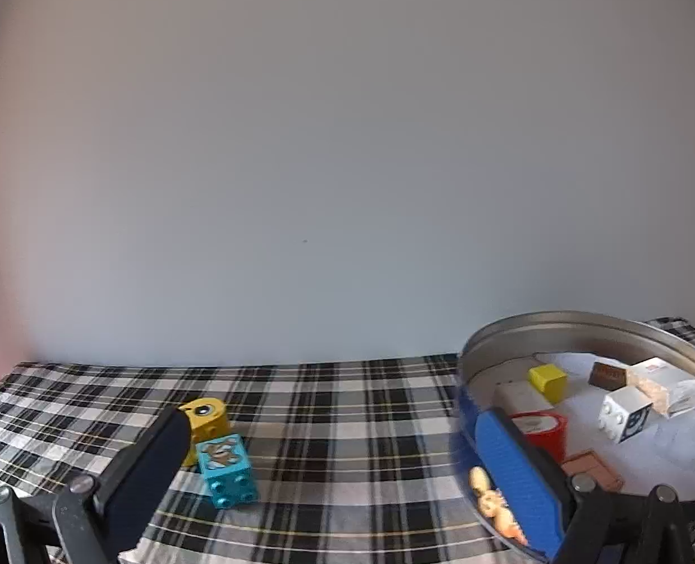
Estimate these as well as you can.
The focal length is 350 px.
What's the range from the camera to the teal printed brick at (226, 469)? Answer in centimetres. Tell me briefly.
In this image, the depth of the teal printed brick at (226, 469) is roughly 18.4 centimetres.

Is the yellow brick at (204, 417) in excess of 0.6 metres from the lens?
no

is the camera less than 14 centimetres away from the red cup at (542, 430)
no

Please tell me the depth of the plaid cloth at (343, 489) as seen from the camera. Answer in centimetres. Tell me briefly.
The depth of the plaid cloth at (343, 489) is 20.5 centimetres.

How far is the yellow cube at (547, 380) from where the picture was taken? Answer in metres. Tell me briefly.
The yellow cube at (547, 380) is at a depth of 0.256 metres.

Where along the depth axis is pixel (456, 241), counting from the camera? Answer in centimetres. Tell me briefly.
Pixel (456, 241) sits 36.5 centimetres from the camera.

